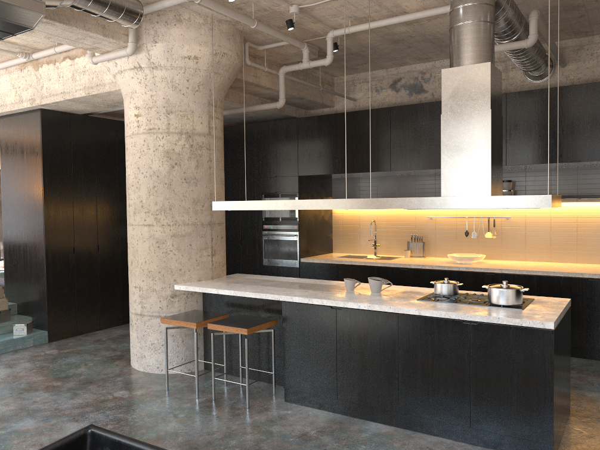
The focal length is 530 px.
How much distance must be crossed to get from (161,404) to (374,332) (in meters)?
2.02

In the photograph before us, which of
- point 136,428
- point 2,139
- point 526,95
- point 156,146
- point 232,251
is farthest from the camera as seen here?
point 232,251

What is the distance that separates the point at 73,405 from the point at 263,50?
4.47m

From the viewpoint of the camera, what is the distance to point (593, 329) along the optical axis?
578cm

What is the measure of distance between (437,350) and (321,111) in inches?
220

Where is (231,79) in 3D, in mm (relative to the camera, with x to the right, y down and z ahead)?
(-762, -1625, 5909)

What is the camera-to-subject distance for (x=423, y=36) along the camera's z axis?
649 cm

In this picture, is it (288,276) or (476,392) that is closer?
(476,392)

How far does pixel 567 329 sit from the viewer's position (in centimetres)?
412

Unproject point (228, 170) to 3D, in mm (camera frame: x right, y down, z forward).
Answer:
(-1154, -871, 8495)

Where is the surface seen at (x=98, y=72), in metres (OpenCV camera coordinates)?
(-2.24, -1.70, 5.88)

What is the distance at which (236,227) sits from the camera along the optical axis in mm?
8447

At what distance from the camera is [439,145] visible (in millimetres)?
6620

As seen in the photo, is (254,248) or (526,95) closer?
(526,95)

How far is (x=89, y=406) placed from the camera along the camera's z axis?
15.3 feet

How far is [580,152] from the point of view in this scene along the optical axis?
578 centimetres

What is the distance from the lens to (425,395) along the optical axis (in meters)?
3.97

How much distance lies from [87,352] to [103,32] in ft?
12.2

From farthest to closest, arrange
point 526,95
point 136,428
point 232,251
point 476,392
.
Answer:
point 232,251, point 526,95, point 136,428, point 476,392

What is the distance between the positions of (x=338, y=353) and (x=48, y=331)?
437 centimetres

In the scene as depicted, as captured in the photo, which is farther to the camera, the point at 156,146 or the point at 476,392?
the point at 156,146

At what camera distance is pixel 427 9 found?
559 cm

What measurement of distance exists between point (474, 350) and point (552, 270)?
2.92 metres
